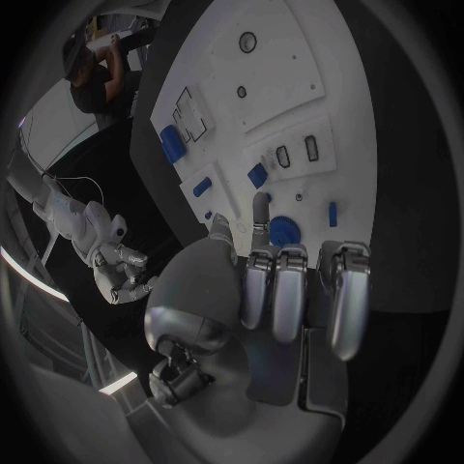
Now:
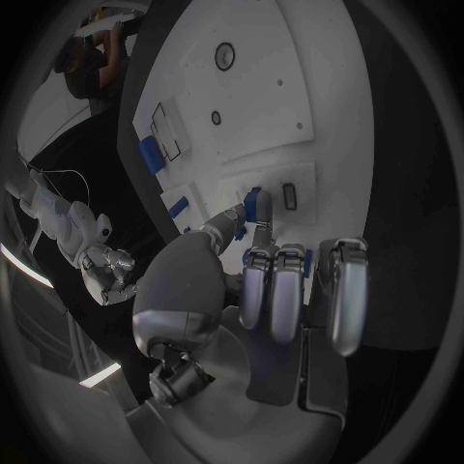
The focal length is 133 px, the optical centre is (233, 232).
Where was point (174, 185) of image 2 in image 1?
[194, 170]
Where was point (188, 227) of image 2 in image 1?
[210, 211]
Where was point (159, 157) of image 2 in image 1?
[179, 144]
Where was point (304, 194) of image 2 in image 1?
[324, 143]
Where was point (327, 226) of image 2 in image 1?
[346, 173]
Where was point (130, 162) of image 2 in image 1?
[146, 163]
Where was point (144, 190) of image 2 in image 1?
[160, 189]
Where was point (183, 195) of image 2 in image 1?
[205, 176]
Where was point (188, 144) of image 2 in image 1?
[213, 123]
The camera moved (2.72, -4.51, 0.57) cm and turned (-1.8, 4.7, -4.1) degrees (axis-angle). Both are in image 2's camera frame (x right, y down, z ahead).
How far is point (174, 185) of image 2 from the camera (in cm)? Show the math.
Same point in image 1: (194, 170)
Lens distortion: too large to triangulate
Depth ~ 25.9 cm
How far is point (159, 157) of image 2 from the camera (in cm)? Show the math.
Same point in image 1: (179, 144)
Lens distortion: too large to triangulate
Depth ~ 21.8 cm
